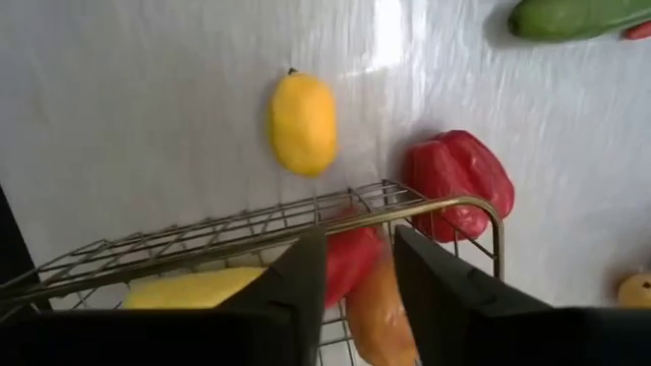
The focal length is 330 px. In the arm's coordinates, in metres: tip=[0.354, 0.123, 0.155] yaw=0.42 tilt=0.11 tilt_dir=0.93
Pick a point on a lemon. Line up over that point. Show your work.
Lemon: pixel (303, 123)
Where the gripper would land: (325, 157)
Error right in the picture: about -0.014 m
Error up in the picture: about 0.024 m
Picture right, in the arm's axes = (cos(yaw), sin(yaw)) = (cos(0.42), sin(0.42)) = (0.913, 0.408)
Picture up, in the arm's axes = (-sin(yaw), cos(yaw)) = (-0.408, 0.913)
Move = error right * picture right + error up * picture up = -0.014 * (0.913, 0.408) + 0.024 * (-0.408, 0.913) = (-0.023, 0.016) m
Target = tip + move = (0.354, 0.123) + (-0.023, 0.016) = (0.331, 0.139) m
Length of the move = sqrt((-0.023)^2 + 0.016^2) = 0.028 m
Lined up before moving (within 0.02 m)? 0.028 >= 0.02, so no
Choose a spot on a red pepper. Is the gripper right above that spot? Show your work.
Red pepper: pixel (350, 266)
Where the gripper would land: (325, 157)
Error right in the picture: about 0.017 m
Error up in the picture: about -0.075 m
Picture right, in the arm's axes = (cos(yaw), sin(yaw)) = (cos(0.42), sin(0.42)) = (0.913, 0.408)
Picture up, in the arm's axes = (-sin(yaw), cos(yaw)) = (-0.408, 0.913)
Move = error right * picture right + error up * picture up = 0.017 * (0.913, 0.408) + (-0.075) * (-0.408, 0.913) = (0.046, -0.062) m
Target = tip + move = (0.354, 0.123) + (0.046, -0.062) = (0.400, 0.061) m
Length of the move = sqrt(0.046^2 + (-0.062)^2) = 0.077 m
Lined up (within 0.02 m)? 0.077 >= 0.02, so no
